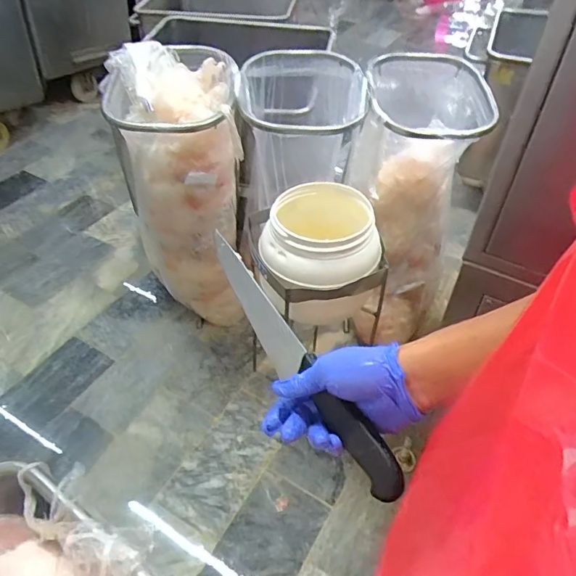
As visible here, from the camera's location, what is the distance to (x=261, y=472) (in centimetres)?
133.0

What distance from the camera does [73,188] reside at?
8.049 ft

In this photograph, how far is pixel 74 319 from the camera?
2097 millimetres

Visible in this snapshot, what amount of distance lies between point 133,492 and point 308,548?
48.3cm

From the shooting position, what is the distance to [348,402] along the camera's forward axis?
15.66 inches

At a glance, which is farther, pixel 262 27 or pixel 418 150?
pixel 262 27

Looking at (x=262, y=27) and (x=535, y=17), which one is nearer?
(x=262, y=27)

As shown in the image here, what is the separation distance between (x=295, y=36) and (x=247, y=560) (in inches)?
70.73

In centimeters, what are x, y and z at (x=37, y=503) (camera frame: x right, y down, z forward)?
(-32.7, 28.2, 62.6)

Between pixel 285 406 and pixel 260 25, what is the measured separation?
1.730 metres

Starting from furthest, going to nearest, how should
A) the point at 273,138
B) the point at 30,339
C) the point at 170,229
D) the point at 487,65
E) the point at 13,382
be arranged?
1. the point at 30,339
2. the point at 487,65
3. the point at 13,382
4. the point at 170,229
5. the point at 273,138

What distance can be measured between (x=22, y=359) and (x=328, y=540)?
5.120ft

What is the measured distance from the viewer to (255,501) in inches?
50.24

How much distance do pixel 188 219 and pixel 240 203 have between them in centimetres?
32.9

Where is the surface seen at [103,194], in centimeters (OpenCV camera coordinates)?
(-91.0, -46.3, 236.3)

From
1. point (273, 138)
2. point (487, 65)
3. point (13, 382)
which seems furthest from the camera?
point (487, 65)

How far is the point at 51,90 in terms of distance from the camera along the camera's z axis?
2.509 meters

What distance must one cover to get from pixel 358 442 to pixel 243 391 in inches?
45.28

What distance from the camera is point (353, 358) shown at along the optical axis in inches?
15.63

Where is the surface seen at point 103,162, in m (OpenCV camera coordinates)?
(-0.965, -0.658, 2.506)

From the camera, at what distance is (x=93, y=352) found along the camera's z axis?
1.545m

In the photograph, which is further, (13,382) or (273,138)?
(13,382)

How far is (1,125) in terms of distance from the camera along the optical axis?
7.881 ft
